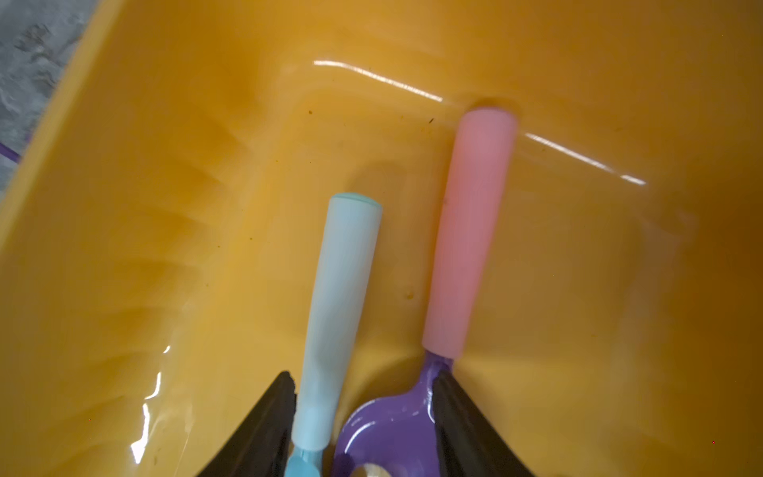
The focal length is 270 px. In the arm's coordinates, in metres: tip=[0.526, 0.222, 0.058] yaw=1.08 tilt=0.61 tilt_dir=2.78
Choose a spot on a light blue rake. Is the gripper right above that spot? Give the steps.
Light blue rake: pixel (343, 310)
Going straight down, the gripper lands at: (373, 360)
Offset right in the picture ≈ -0.011 m
Offset up in the picture ≈ 0.023 m
Picture right, in the arm's axes = (cos(yaw), sin(yaw)) = (cos(1.08), sin(1.08)) = (0.471, 0.882)
Picture up, in the arm's axes = (-sin(yaw), cos(yaw)) = (-0.882, 0.471)
Move = offset right × picture right + offset up × picture up = -0.011 × (0.471, 0.882) + 0.023 × (-0.882, 0.471) = (-0.025, 0.001) m
Target = tip + move = (0.526, 0.222) + (-0.025, 0.001) = (0.501, 0.223) m
Distance to move = √((-0.025)² + 0.001²) = 0.025 m
Lined up (within 0.02 m)? 0.025 ≥ 0.02, so no
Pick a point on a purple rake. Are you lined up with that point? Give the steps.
Purple rake: pixel (466, 248)
Going straight down, the gripper lands at: (373, 360)
Offset right in the picture ≈ 0.039 m
Offset up in the picture ≈ 0.047 m
Picture right, in the arm's axes = (cos(yaw), sin(yaw)) = (cos(1.08), sin(1.08)) = (0.471, 0.882)
Picture up, in the arm's axes = (-sin(yaw), cos(yaw)) = (-0.882, 0.471)
Move = offset right × picture right + offset up × picture up = 0.039 × (0.471, 0.882) + 0.047 × (-0.882, 0.471) = (-0.023, 0.057) m
Target = tip + move = (0.526, 0.222) + (-0.023, 0.057) = (0.503, 0.279) m
Distance to move = √((-0.023)² + 0.057²) = 0.061 m
Lined up (within 0.02 m)? 0.061 ≥ 0.02, so no
